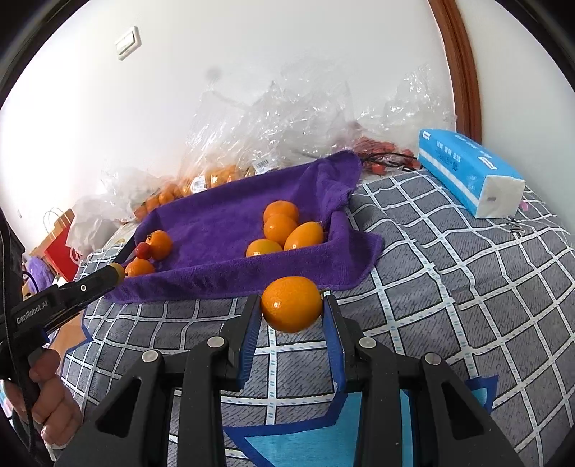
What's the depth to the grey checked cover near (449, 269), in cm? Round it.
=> 15 centimeters
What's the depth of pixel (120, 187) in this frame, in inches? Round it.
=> 14 inches
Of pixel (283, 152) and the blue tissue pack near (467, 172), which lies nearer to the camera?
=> the blue tissue pack near (467, 172)
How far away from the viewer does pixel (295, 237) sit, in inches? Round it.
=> 7 inches
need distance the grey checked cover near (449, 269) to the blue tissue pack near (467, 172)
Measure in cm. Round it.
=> 12 centimeters
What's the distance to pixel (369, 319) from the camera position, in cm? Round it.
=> 14 centimeters
